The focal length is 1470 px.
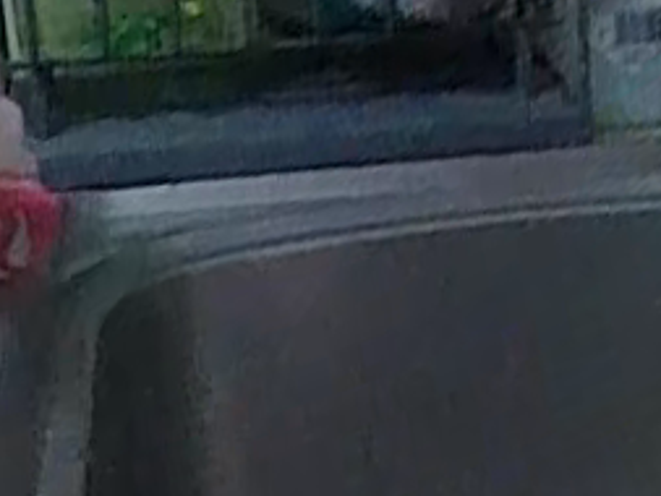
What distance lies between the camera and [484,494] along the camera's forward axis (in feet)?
1.86

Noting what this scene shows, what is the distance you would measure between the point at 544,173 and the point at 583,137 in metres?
0.03

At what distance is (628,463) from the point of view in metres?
0.56

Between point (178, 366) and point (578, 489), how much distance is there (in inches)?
6.46

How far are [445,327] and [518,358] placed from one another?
30mm

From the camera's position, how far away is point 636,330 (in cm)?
55.2

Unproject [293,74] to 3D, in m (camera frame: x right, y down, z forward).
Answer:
(-0.014, -0.065, 0.556)

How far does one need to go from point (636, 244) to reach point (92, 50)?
21.4cm

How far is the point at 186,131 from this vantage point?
0.54 metres

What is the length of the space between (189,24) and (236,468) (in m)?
0.17

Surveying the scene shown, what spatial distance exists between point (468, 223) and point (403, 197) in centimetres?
2.6

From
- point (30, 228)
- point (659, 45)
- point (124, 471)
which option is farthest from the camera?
point (659, 45)

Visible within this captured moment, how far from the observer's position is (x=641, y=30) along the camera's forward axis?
59.4 cm

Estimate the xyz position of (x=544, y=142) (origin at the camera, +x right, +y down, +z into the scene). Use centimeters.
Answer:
(8.1, -4.0, 56.7)

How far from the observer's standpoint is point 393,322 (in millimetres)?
543

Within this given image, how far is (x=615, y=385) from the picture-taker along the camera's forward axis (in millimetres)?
558

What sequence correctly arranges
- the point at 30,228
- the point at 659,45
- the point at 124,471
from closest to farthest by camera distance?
the point at 30,228, the point at 124,471, the point at 659,45

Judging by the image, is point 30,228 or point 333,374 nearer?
point 30,228

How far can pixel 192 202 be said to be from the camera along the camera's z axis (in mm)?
543

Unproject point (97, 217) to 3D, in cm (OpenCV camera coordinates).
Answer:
(-8.5, -1.1, 53.3)

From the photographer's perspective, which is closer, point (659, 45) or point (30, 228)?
point (30, 228)

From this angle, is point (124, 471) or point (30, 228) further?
point (124, 471)

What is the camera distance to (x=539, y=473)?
56.6 centimetres
